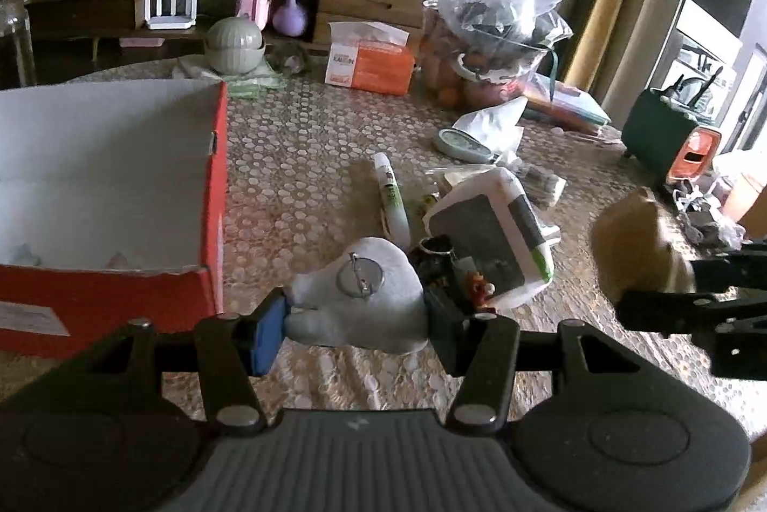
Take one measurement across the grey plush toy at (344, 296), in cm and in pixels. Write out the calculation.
Real span ≈ 5.0 cm
Endpoints: (287, 296), (423, 296)
Span in the image = 423 − 287 = 136 px
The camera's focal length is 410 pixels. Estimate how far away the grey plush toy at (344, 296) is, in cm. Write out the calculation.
Depth = focal length × real span / span in the image = 410 × 5.0 / 136 = 15.1 cm
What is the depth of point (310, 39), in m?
1.689
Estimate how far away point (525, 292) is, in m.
0.284
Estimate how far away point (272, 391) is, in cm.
23.7
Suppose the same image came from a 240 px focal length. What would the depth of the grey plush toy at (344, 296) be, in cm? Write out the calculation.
Depth = focal length × real span / span in the image = 240 × 5.0 / 136 = 8.8 cm
